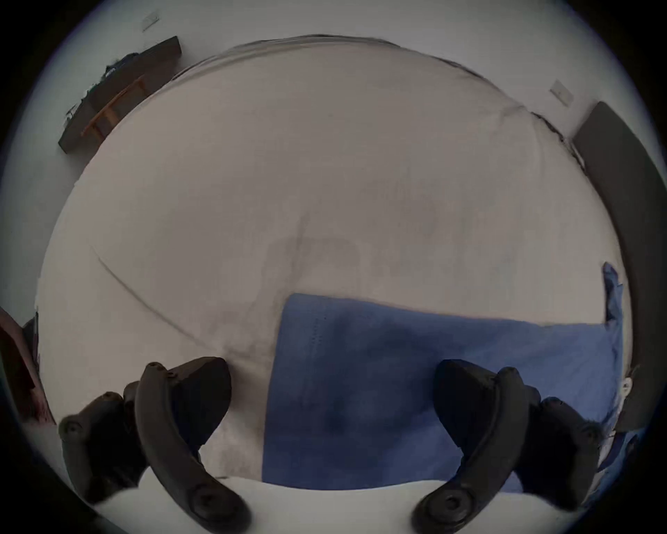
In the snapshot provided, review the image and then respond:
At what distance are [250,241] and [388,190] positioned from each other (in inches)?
3.59

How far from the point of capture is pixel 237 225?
109 millimetres

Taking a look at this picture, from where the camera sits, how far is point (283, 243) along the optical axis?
106mm

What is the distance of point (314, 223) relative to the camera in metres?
0.110

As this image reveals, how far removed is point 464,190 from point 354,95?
0.165m

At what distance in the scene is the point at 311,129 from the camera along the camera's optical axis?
0.463 feet

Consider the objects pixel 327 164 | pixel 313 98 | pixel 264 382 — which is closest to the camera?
pixel 264 382

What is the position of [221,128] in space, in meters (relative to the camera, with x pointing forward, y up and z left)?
(0.148, 0.142, 0.114)

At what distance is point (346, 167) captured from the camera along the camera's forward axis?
12.5 centimetres

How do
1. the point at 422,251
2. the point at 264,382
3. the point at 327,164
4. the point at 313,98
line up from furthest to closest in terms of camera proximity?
the point at 313,98 → the point at 327,164 → the point at 422,251 → the point at 264,382

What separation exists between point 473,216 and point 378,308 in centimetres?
9.8

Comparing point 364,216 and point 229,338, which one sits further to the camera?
point 364,216

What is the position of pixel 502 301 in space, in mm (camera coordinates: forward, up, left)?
(95, -22, -109)

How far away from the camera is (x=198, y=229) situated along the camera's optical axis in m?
0.110

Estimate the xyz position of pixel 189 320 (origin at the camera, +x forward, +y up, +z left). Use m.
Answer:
(0.093, -0.031, 0.084)

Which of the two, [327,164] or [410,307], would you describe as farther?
[327,164]

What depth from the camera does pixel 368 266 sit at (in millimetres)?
102

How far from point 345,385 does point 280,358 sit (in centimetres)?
3.4

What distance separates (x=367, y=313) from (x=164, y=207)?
0.171m

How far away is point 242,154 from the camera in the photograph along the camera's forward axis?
0.430 feet

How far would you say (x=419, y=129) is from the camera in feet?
0.488

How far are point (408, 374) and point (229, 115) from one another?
283 mm

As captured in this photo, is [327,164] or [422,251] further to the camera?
[327,164]
